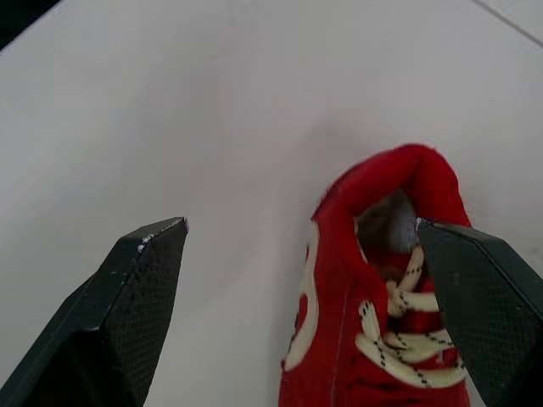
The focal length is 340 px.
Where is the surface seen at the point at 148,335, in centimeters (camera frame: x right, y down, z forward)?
(-2.6, 2.9, 7.2)

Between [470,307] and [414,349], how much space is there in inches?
1.78

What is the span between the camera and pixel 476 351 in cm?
7.2

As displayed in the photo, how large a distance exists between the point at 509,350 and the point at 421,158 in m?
0.076

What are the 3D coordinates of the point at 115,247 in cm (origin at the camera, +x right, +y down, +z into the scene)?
(-3.4, 1.0, 7.3)

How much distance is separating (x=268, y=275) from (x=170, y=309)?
3.07 inches

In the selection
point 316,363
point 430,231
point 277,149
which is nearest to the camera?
point 430,231

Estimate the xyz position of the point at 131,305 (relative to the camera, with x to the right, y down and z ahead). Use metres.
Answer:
(-0.027, 0.020, 0.064)

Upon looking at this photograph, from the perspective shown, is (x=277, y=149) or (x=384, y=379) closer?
(x=384, y=379)

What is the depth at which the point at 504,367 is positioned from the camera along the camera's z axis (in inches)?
2.51

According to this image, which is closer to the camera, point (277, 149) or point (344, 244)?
point (344, 244)

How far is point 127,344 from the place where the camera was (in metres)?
0.063

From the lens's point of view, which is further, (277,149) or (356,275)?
(277,149)

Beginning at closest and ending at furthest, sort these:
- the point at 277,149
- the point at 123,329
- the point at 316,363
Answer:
the point at 123,329 → the point at 316,363 → the point at 277,149

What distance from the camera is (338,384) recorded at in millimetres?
118

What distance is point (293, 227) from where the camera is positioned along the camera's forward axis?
0.166 m

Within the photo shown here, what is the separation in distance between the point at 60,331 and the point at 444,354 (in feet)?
0.361

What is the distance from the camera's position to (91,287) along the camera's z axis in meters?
0.063

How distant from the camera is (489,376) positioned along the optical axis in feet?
0.223

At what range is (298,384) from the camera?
135 mm

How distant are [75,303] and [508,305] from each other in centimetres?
8.1

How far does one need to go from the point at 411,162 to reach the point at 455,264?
5.4 cm

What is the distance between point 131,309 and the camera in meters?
0.065
